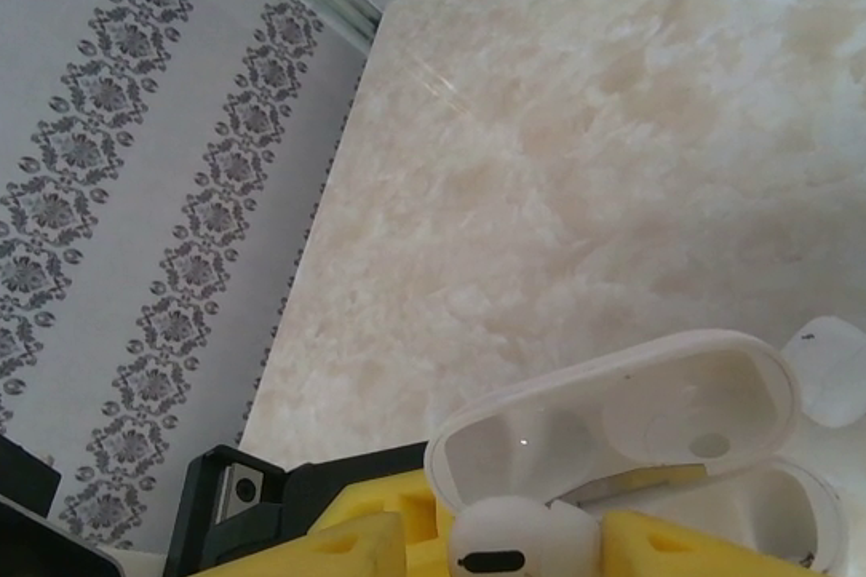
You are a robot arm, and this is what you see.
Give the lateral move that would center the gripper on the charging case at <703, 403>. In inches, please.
Something like 1.2 in to the right.
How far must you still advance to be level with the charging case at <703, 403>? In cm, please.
Close to 0.9 cm.
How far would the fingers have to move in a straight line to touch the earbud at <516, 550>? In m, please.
That's about 0.007 m.
